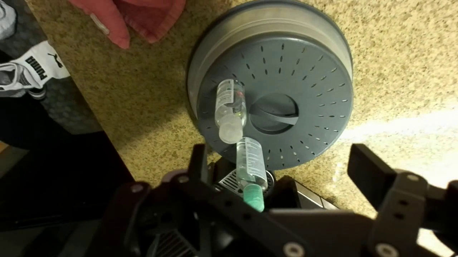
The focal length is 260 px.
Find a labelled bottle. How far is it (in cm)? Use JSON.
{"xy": [231, 105], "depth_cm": 27.2}
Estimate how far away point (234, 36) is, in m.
0.327
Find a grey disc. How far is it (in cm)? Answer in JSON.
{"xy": [293, 74], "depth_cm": 32.3}
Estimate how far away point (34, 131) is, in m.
0.636
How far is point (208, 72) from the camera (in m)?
0.327
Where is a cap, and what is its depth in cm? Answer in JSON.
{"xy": [231, 127], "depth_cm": 25.5}
